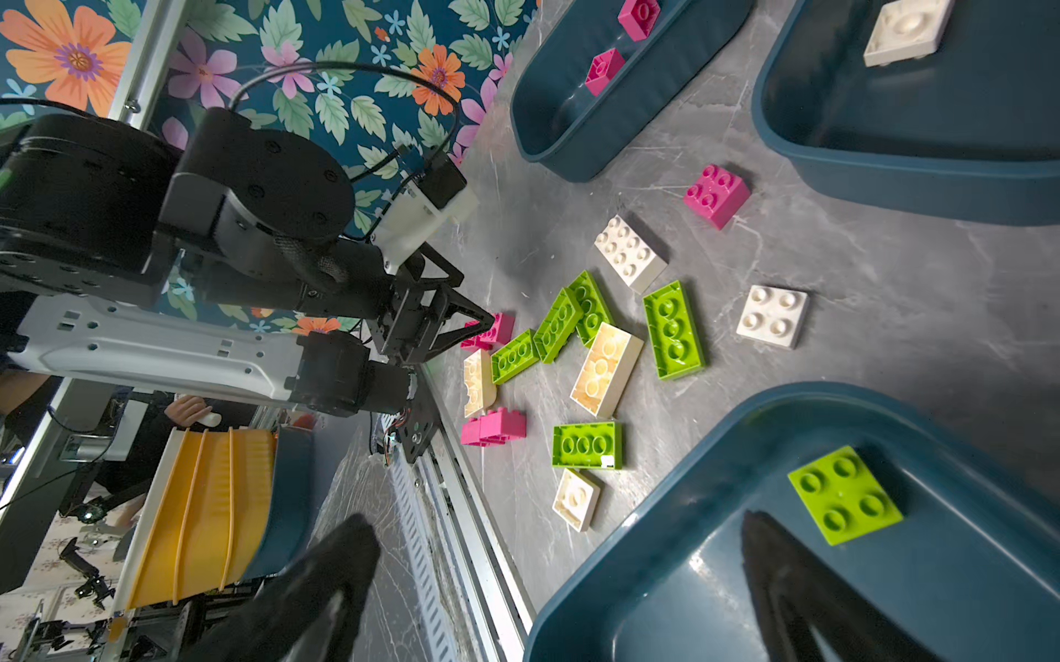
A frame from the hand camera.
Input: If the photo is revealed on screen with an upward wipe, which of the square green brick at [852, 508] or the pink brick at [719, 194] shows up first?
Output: the square green brick
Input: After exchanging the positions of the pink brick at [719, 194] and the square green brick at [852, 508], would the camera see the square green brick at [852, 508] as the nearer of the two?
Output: no
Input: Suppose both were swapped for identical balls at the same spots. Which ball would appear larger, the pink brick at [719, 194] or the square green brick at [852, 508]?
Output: the square green brick
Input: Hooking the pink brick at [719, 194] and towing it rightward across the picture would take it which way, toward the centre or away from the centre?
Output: away from the centre
